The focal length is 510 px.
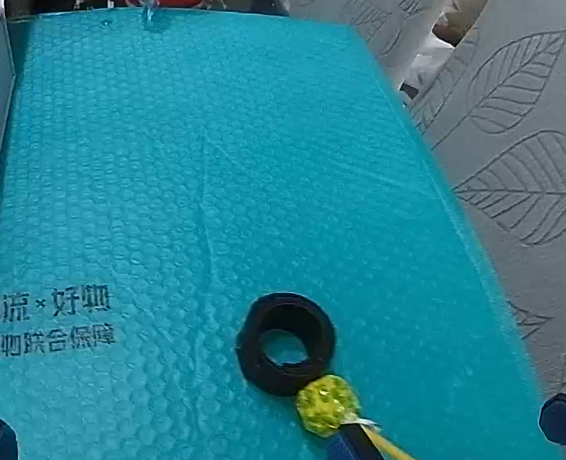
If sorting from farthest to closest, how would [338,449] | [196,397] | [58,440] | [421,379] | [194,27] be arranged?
[194,27], [421,379], [196,397], [58,440], [338,449]

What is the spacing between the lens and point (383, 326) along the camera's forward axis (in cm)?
26.1

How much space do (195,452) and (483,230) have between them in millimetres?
323

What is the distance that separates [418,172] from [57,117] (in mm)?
242

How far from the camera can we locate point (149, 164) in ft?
0.96

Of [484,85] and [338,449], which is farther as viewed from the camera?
[484,85]

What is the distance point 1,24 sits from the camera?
0.28 meters

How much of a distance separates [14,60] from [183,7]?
5.86 inches

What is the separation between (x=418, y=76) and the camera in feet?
2.17

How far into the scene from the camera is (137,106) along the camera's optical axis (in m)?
0.32

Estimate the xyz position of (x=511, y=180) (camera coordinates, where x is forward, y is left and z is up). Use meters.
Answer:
(0.407, -0.200, 0.047)

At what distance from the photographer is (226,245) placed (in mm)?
269

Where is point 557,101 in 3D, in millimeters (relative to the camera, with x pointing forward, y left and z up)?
(378, -239, 113)

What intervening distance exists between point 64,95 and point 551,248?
0.39 metres

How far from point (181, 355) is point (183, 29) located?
0.27m

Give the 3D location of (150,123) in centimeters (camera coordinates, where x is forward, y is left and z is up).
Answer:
(31.4, 8.3, 7.0)

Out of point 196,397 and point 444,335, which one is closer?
point 196,397

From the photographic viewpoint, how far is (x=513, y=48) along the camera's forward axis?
1.321 feet

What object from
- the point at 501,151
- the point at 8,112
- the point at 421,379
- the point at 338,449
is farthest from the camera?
the point at 501,151

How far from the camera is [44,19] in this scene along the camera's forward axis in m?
0.36

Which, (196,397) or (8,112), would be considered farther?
(8,112)

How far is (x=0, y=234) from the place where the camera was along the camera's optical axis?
0.24m

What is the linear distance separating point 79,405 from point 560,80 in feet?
1.40
